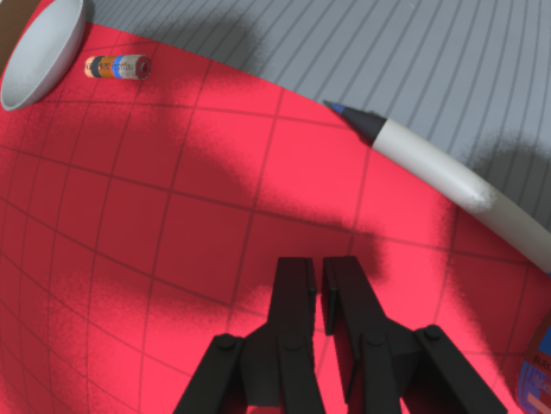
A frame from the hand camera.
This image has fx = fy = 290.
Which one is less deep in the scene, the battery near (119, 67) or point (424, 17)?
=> Point (424, 17).
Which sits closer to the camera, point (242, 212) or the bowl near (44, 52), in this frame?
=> Point (242, 212).
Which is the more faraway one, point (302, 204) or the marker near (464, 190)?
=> Point (302, 204).
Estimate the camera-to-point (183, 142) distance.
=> Roughly 13.5 cm.
